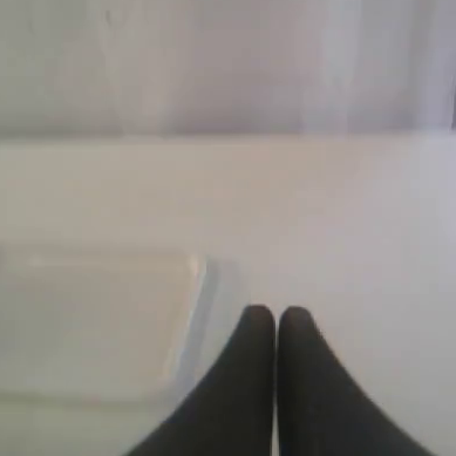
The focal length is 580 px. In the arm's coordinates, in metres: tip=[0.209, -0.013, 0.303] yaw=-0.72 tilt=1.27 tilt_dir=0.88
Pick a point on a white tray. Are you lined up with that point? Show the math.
White tray: pixel (70, 318)
Going straight down, the gripper lands: below the picture
Gap right in the picture ≈ -0.197 m
Gap up in the picture ≈ 0.277 m
Picture right, in the arm's axes = (cos(yaw), sin(yaw)) = (cos(-0.72), sin(-0.72)) = (0.752, -0.659)
Picture up, in the arm's axes = (-sin(yaw), cos(yaw)) = (0.659, 0.752)
Move = gap right × picture right + gap up × picture up = -0.197 × (0.752, -0.659) + 0.277 × (0.659, 0.752) = (0.034, 0.338) m
Goal = tip + move = (0.209, -0.013) + (0.034, 0.338) = (0.243, 0.325) m
Length of the move = √(0.034² + 0.338²) = 0.340 m
Lined up (within 0.02 m)? 0.340 ≥ 0.02, so no
